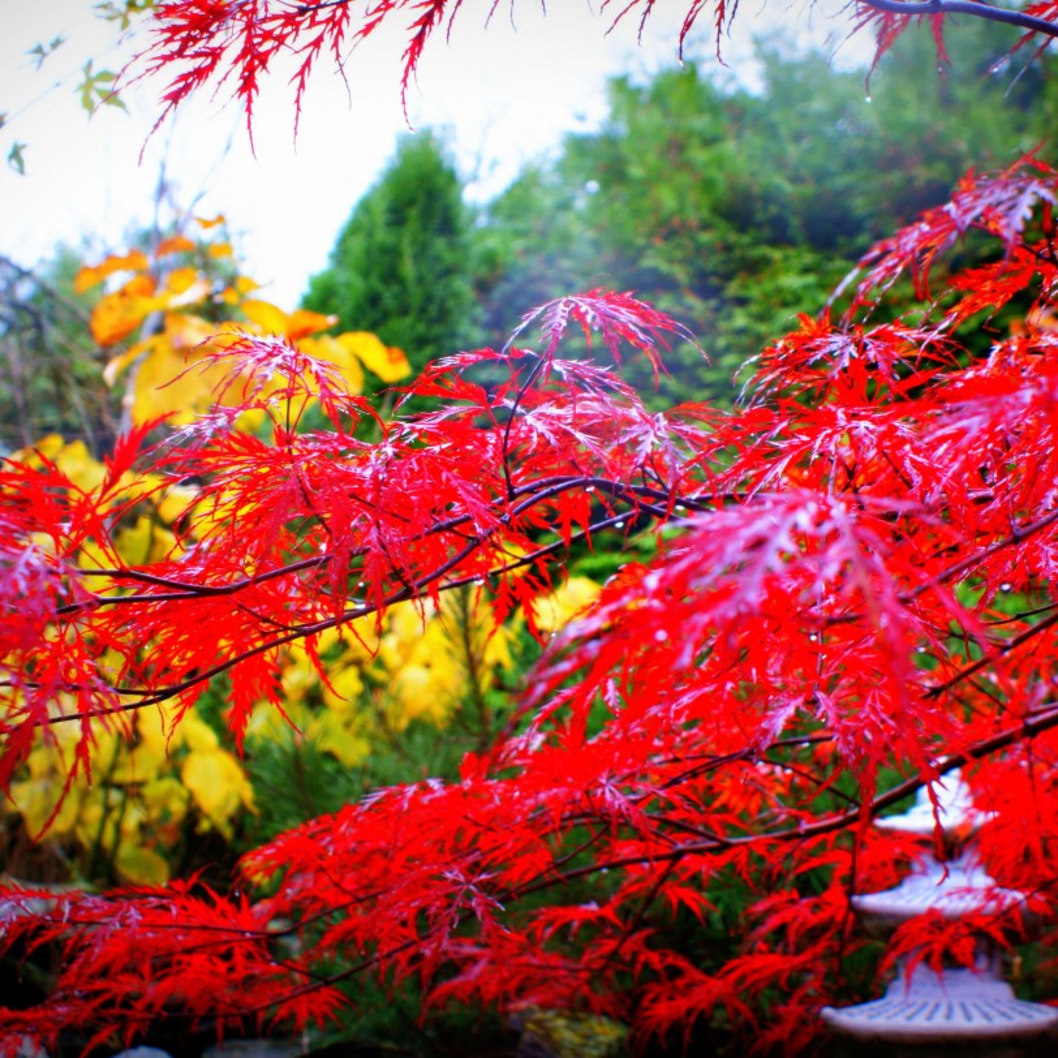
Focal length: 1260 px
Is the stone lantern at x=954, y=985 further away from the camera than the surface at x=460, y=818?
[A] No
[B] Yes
[B]
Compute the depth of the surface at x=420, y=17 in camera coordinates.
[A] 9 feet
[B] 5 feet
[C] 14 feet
[B]
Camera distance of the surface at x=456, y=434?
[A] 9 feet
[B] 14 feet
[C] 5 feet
[C]
